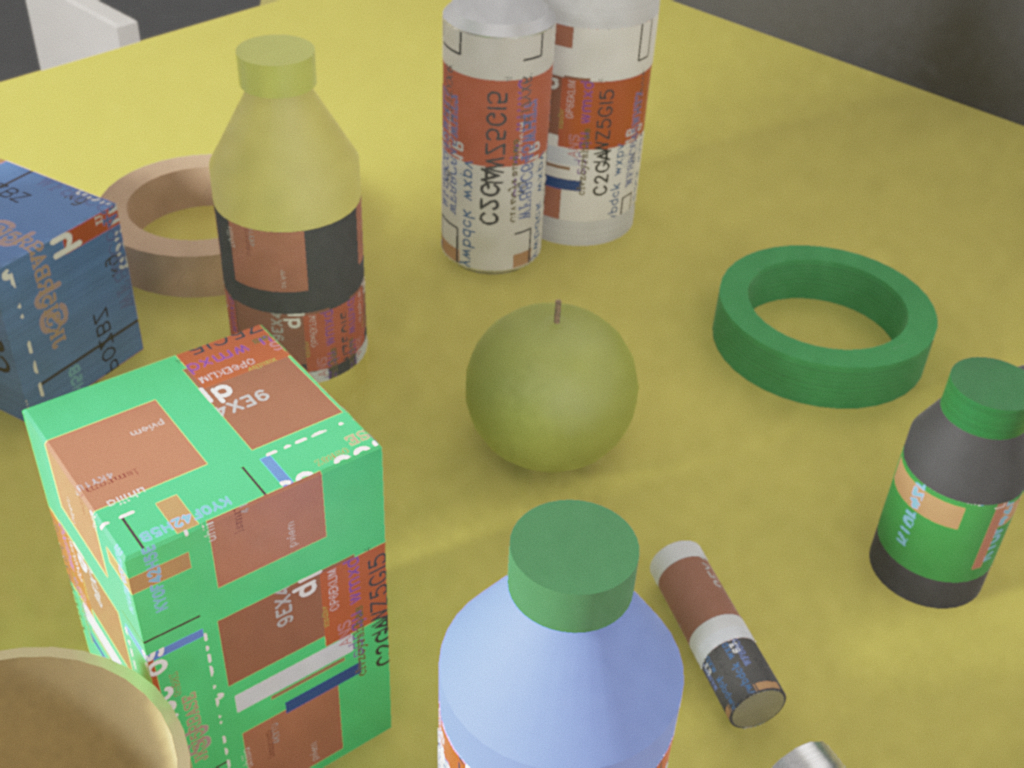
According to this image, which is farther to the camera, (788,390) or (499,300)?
(499,300)

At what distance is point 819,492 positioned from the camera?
19.50 inches

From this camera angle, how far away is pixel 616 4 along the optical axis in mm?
559

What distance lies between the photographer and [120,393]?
1.079 feet

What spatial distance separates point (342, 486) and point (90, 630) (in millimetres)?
112

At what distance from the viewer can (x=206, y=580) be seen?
302 millimetres

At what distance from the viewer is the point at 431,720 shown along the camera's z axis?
0.40 meters

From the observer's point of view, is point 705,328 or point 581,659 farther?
point 705,328

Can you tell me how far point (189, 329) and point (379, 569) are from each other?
26.3cm

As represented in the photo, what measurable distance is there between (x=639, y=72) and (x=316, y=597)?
1.170 feet

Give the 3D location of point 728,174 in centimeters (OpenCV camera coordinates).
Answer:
(13.1, -12.7, 71.2)

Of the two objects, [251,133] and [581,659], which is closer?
[581,659]

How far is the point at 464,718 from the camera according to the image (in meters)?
0.28

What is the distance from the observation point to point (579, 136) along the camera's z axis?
601 mm

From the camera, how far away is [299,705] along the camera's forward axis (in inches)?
14.00

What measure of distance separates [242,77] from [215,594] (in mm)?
222

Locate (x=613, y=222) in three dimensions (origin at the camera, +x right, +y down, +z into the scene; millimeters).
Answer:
(55, -88, 639)
